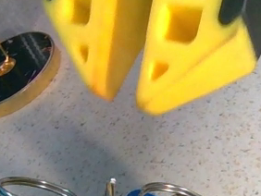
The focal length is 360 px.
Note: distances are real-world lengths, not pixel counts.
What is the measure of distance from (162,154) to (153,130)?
31 mm

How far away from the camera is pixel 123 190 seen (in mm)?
312

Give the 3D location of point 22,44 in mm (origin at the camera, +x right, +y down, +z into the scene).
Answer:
(-156, -77, 513)

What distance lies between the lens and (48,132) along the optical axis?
1.294 ft

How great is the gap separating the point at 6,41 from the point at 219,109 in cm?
34.7

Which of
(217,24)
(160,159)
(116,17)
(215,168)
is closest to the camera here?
(217,24)

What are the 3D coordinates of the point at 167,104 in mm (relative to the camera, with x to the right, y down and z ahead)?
(11, 2, 112)

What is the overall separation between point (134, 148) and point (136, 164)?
0.73 inches

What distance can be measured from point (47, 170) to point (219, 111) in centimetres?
17.6

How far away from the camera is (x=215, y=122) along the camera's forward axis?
1.079ft

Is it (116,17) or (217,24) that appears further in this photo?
(116,17)

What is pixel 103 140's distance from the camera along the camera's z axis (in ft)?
1.18

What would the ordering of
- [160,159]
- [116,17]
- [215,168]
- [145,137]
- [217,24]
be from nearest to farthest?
[217,24] < [116,17] < [215,168] < [160,159] < [145,137]

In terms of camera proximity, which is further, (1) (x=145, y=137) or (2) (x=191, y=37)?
(1) (x=145, y=137)

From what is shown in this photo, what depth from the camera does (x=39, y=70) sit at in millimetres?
450

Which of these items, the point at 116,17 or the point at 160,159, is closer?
the point at 116,17

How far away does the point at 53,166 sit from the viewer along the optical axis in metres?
0.36

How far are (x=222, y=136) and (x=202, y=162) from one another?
0.099 ft

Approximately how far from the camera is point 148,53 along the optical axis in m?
0.11

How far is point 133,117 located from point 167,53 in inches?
10.51

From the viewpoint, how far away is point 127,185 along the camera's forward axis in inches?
12.36

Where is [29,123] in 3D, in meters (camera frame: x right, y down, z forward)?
(-0.120, 0.030, 0.417)

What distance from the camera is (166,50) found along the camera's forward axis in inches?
4.04
